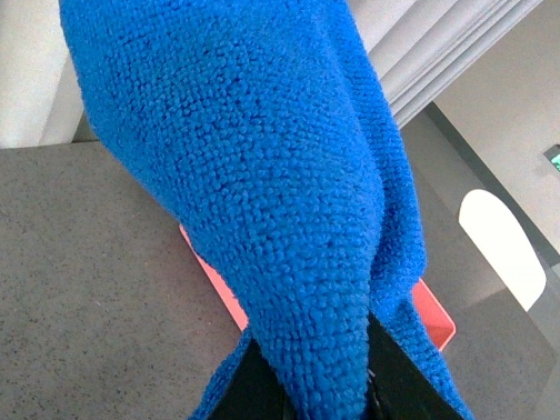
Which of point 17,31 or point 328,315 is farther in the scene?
point 17,31

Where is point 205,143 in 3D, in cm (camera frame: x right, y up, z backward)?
(-1.5, 1.3, -8.6)

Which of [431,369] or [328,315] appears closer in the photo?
[328,315]

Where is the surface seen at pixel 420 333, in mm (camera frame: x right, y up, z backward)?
(34, -30, -109)

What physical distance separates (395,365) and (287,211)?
0.031 meters

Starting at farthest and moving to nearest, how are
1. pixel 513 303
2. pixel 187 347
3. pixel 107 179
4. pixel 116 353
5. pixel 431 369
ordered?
pixel 513 303
pixel 107 179
pixel 187 347
pixel 116 353
pixel 431 369

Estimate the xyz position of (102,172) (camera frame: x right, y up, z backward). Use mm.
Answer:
(-229, 48, -565)

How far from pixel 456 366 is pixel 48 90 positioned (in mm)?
709

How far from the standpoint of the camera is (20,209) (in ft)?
1.555

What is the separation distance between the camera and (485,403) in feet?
2.358

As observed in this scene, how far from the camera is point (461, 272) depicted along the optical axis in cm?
93.1

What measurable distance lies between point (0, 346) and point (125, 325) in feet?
0.373

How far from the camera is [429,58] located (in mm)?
808

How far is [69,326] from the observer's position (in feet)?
1.407

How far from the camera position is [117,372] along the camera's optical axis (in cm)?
42.7

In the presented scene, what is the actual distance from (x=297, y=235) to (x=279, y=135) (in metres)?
0.022

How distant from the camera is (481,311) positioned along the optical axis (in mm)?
883

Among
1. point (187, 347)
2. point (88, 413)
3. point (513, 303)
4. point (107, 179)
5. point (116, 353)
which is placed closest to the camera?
point (88, 413)

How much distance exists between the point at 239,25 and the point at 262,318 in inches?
2.73

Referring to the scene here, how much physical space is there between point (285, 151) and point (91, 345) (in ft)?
1.374

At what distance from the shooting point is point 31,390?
380mm

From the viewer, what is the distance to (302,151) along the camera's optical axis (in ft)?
0.278

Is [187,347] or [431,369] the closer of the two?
[431,369]
